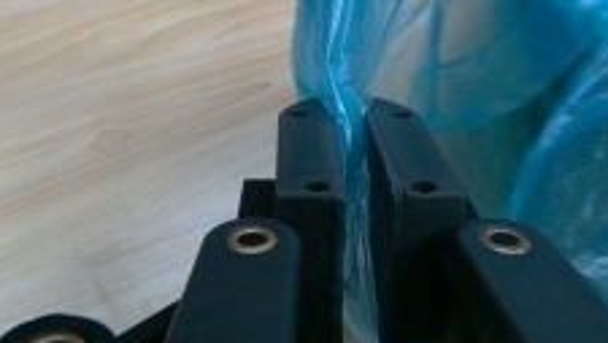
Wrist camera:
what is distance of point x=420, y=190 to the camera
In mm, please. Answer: 82 millimeters
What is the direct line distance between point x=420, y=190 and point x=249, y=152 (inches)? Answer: 9.2 inches
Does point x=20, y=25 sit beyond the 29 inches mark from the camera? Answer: no
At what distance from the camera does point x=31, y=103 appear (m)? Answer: 0.288 meters
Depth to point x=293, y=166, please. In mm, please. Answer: 85 millimeters
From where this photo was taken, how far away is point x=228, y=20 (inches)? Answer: 14.7 inches
